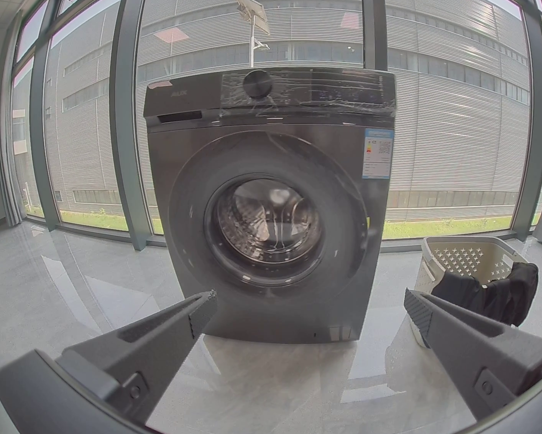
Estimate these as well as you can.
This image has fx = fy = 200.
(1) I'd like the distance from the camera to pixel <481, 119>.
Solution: about 72.3 cm
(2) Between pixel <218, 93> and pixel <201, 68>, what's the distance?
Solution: about 84.0 cm
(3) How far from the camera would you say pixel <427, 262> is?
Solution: about 51.2 cm
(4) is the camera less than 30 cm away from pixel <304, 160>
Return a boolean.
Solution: false
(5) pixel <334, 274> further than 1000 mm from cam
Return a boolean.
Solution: false
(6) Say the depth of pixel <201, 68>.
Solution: about 91.8 cm
